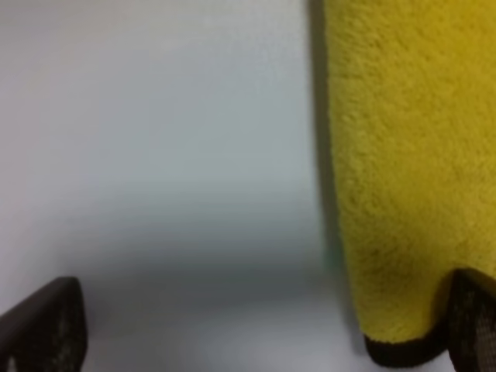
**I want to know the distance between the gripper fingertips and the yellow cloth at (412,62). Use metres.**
0.067 metres

